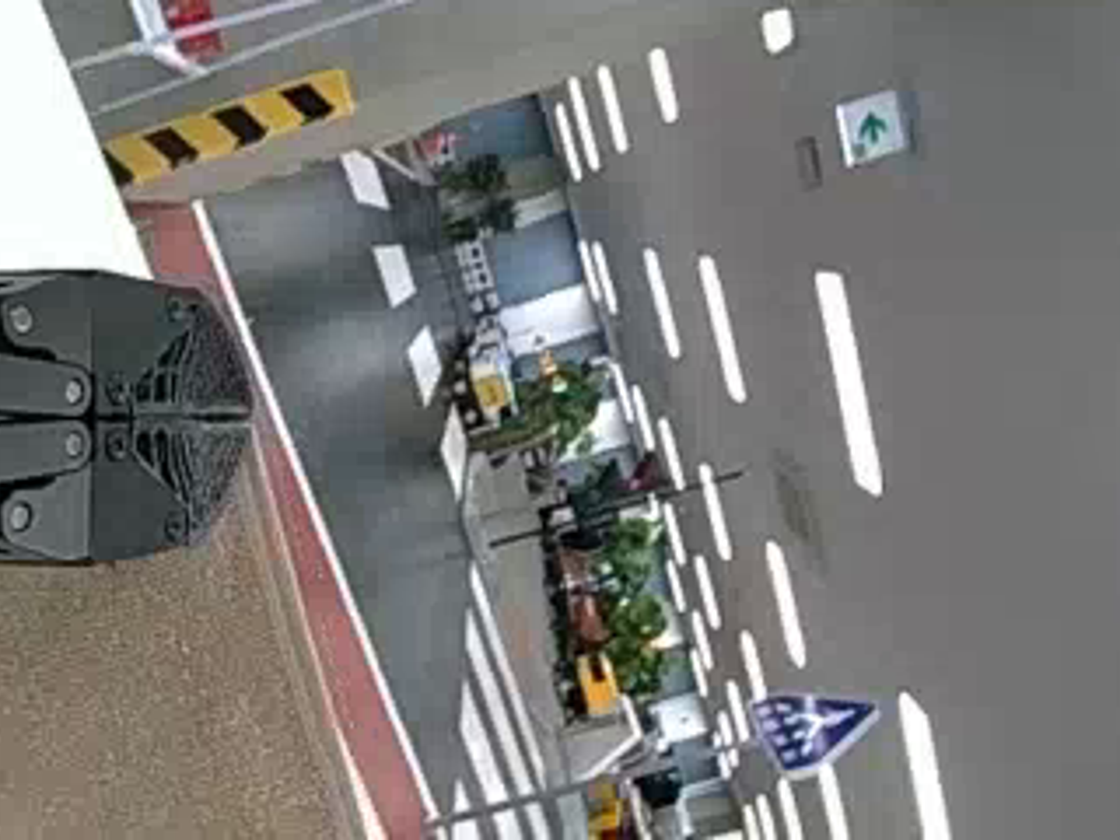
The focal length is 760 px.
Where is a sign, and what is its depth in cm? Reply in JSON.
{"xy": [810, 726], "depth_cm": 319.4}
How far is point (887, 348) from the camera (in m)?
3.650
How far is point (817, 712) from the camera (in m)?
3.258
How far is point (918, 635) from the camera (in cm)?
430.4
